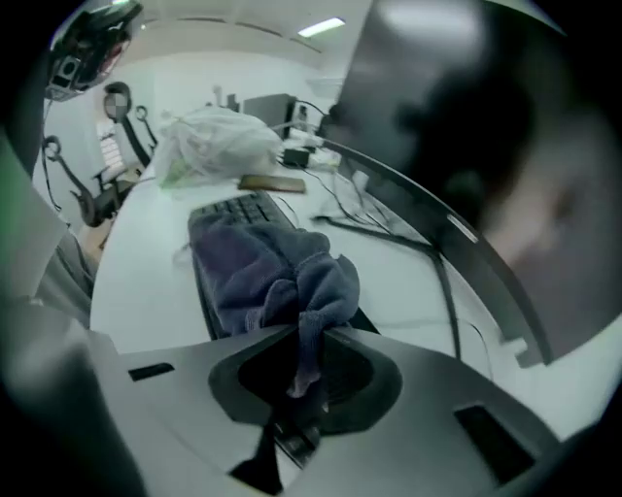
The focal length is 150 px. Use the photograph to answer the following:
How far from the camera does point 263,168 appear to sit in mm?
325

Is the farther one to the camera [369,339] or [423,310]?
[423,310]

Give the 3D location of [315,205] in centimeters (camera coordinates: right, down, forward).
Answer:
(0.8, -7.9, 25.5)

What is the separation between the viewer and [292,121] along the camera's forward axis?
0.55m

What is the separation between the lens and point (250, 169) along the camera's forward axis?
310 mm

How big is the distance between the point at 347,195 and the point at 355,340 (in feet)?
0.97

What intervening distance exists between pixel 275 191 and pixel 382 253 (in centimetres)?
22.0

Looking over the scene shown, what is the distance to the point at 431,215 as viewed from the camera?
9.83 inches

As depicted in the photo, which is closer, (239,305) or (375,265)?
(239,305)

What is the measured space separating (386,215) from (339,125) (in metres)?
0.20

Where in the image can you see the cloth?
(262,267)

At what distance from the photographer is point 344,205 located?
27.4cm

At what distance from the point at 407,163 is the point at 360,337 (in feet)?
0.74

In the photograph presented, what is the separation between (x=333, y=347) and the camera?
79 mm

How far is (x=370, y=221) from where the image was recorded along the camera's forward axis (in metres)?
0.25

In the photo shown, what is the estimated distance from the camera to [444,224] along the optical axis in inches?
9.08

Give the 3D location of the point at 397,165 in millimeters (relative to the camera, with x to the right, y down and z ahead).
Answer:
(127, -124, 182)
